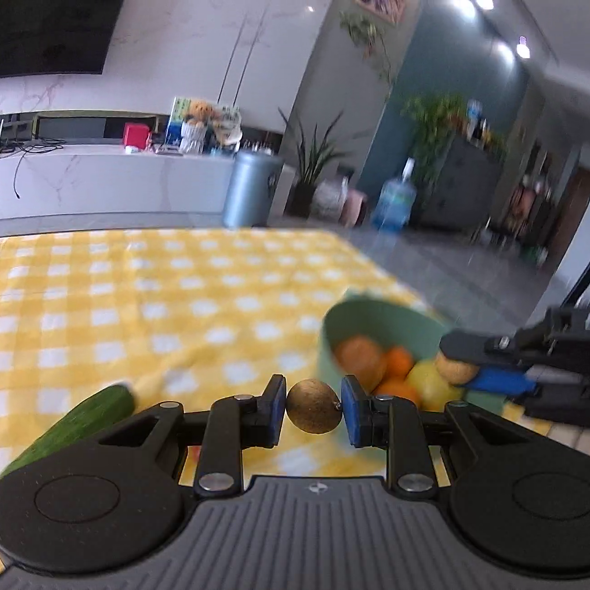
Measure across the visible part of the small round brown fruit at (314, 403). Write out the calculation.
Actual span ≈ 2.4 cm
Edge pixels: (314, 378), (314, 434)
Span in the image = 434 − 378 = 56 px
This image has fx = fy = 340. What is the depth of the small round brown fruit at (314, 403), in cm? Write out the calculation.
Depth = focal length × actual span / span in the image = 340 × 2.4 / 56 = 14.6 cm
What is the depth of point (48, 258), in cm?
36.4
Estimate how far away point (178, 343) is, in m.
0.334
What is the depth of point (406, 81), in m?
2.144
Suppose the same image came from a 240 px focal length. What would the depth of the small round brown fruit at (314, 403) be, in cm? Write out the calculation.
Depth = focal length × actual span / span in the image = 240 × 2.4 / 56 = 10.3 cm
